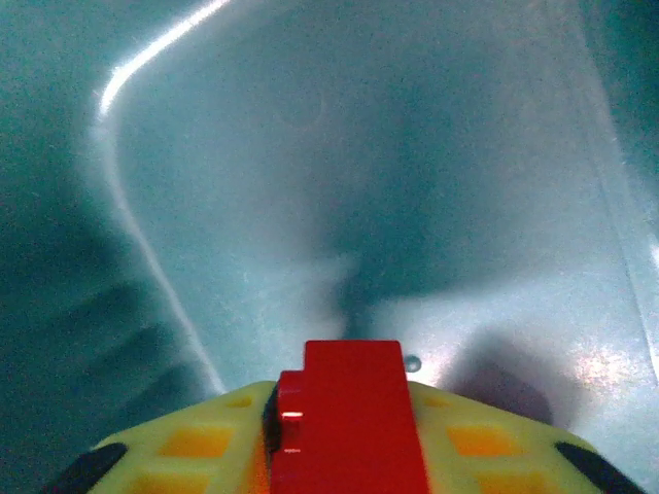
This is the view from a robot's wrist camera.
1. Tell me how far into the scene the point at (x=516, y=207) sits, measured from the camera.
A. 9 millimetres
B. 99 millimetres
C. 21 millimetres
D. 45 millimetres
B
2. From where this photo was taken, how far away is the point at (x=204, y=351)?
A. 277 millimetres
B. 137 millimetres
B
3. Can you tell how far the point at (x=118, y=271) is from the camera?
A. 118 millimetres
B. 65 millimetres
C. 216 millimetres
A
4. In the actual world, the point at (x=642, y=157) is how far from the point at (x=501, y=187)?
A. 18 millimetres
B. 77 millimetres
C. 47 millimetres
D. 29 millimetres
D
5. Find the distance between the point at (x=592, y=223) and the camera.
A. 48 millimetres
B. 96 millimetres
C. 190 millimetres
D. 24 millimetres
B
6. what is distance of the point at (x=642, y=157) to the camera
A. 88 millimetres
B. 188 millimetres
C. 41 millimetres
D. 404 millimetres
A
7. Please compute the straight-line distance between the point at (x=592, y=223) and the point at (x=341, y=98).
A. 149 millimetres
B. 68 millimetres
B
